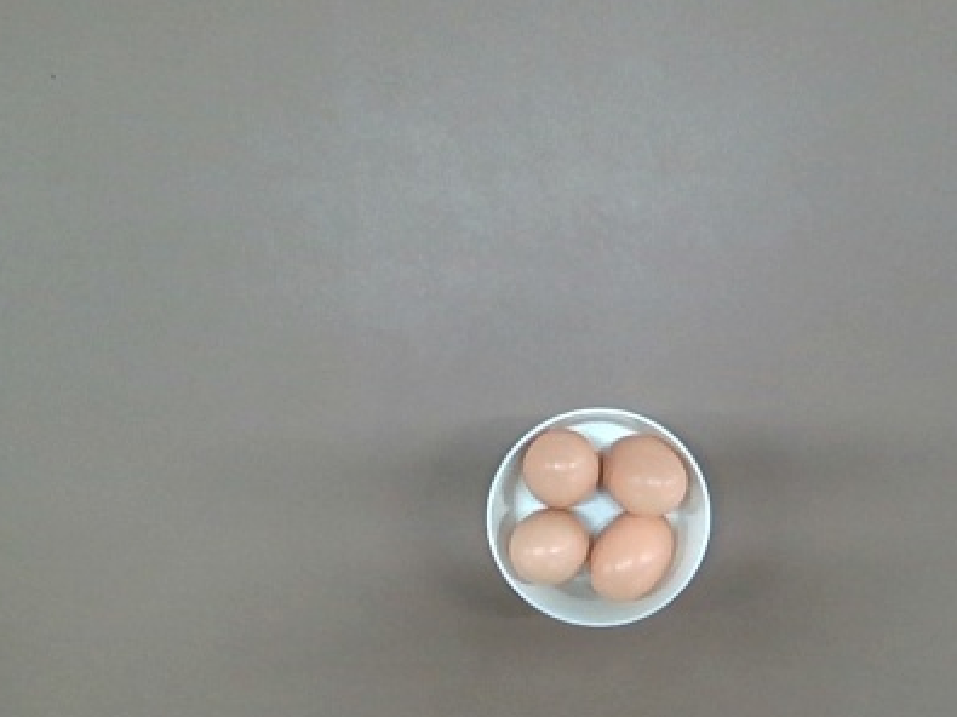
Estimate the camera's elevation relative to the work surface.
The lens's height over the work surface is 53.7 centimetres.
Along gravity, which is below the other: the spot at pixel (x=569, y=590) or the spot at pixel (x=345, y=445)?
The one that's lower is the spot at pixel (x=345, y=445).
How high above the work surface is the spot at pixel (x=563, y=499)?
Measured up from the work surface, the spot at pixel (x=563, y=499) is at 4.7 centimetres.
